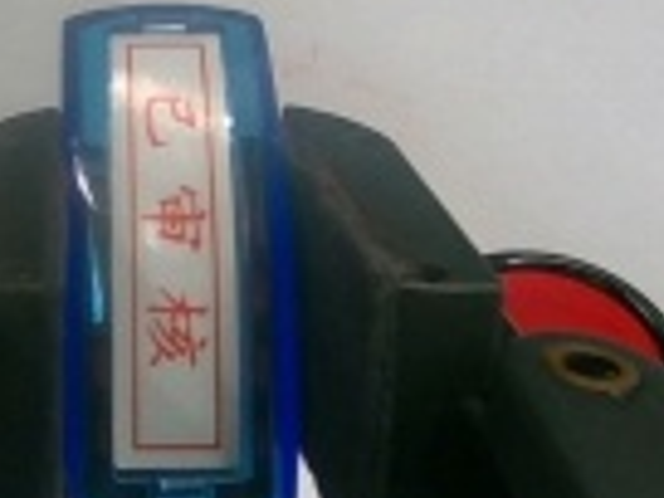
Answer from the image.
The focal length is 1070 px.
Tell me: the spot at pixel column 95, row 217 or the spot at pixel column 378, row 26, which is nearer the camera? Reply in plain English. The spot at pixel column 95, row 217 is closest.
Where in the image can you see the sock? I can't tell, because I don't see any sock.
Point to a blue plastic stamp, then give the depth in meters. column 168, row 266, 0.09 m
